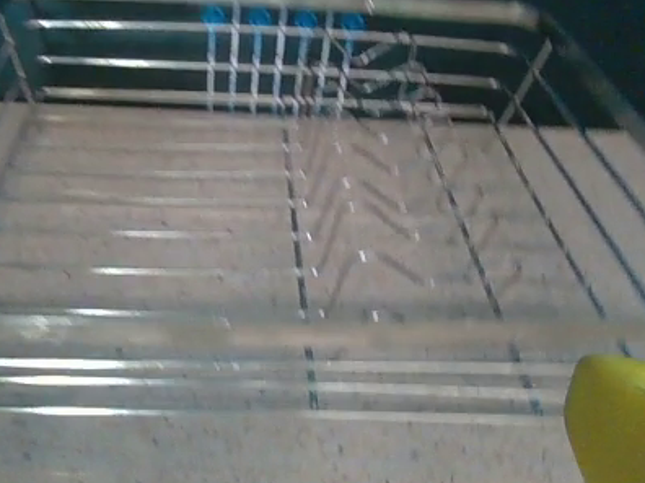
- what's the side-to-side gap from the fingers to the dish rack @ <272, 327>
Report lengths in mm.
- 9 mm right
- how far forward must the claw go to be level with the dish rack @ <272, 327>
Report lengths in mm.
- around 114 mm
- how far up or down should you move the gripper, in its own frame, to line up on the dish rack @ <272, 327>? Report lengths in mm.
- 92 mm down
